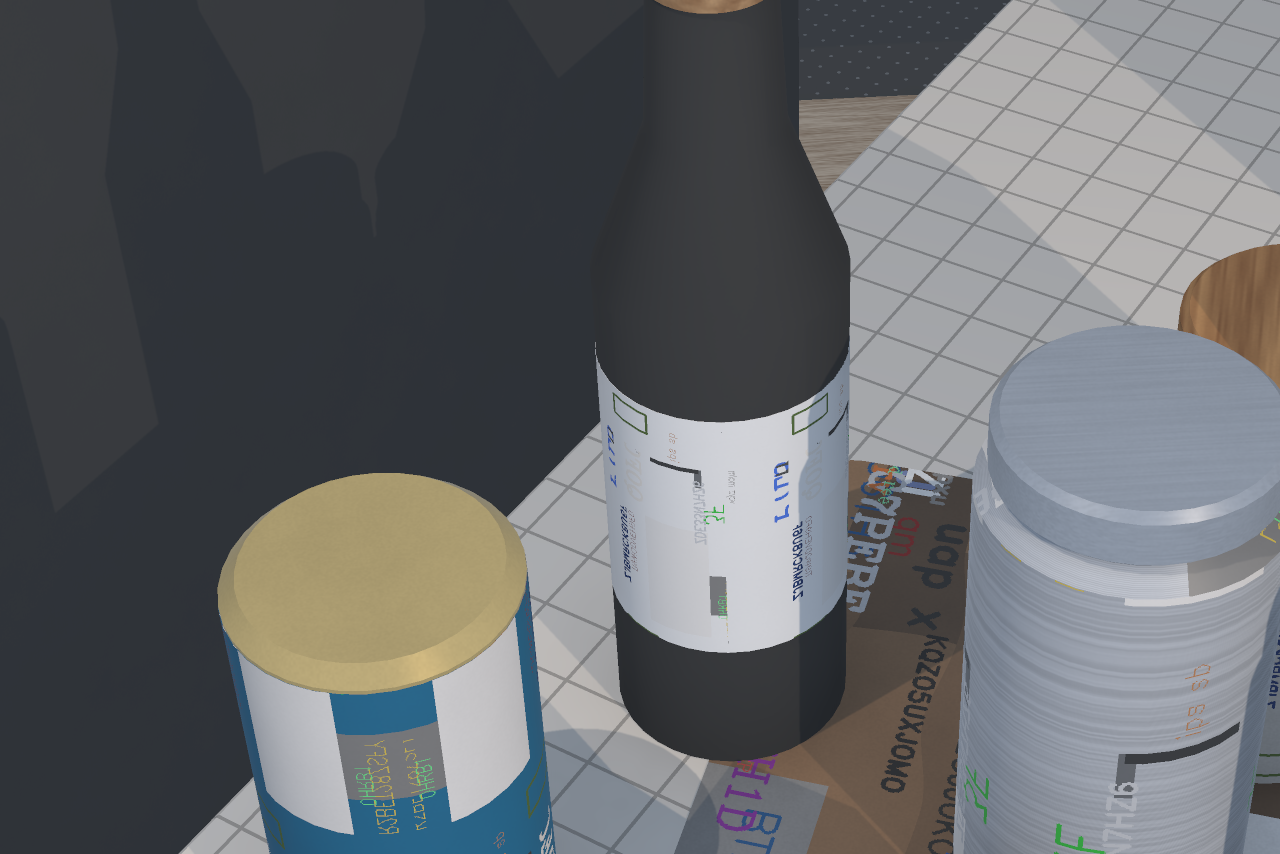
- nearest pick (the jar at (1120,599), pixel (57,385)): the jar at (1120,599)
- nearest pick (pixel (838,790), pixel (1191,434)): pixel (1191,434)
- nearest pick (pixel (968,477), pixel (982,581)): pixel (982,581)
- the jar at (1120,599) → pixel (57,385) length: 50 centimeters
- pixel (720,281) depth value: 58 centimeters
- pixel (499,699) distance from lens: 56 centimeters
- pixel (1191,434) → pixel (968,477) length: 21 centimeters
